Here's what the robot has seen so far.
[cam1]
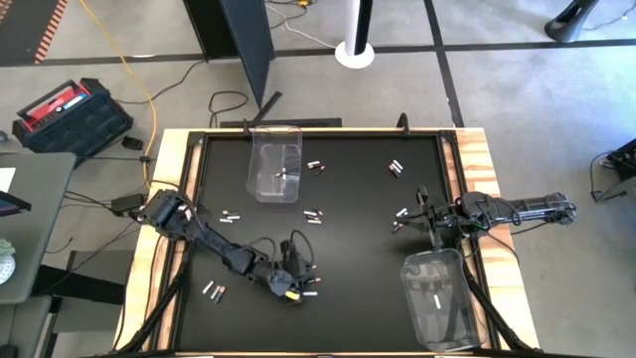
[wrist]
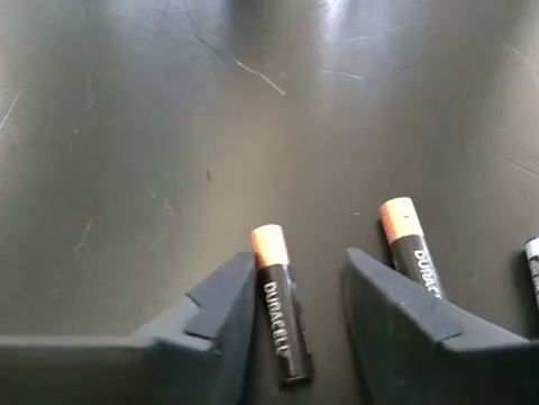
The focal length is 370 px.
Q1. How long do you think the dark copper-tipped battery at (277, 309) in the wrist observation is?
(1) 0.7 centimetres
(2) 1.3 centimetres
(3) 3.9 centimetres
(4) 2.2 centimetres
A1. 3

